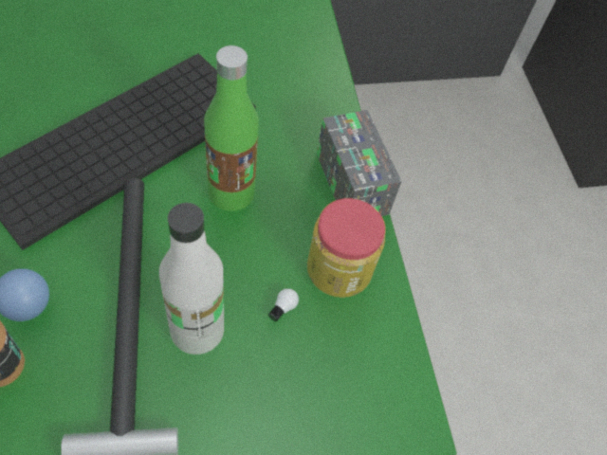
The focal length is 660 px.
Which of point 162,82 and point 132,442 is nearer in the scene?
point 132,442

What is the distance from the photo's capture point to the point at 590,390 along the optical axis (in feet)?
5.273

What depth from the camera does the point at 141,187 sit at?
0.811 m

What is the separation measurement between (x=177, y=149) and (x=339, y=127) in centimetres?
21.2

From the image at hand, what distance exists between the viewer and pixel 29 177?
80.6 cm

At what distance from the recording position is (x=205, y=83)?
917 mm

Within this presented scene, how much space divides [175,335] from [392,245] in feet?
0.958

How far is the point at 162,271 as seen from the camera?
0.610 meters

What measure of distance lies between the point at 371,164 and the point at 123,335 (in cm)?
34.7

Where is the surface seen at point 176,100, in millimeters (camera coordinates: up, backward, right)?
(173, -895, -172)

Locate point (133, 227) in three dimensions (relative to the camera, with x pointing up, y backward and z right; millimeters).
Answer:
(1, -773, -201)

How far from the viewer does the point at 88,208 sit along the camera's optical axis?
2.632ft

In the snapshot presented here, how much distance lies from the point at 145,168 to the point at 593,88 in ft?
4.703

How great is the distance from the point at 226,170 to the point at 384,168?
19.0 centimetres

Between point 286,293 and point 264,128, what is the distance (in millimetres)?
266

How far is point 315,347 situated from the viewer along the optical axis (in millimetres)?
742

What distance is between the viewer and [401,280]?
79.9cm

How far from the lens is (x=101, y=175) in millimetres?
818

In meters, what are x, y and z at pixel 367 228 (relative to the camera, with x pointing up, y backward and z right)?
(-0.002, -0.712, 0.069)
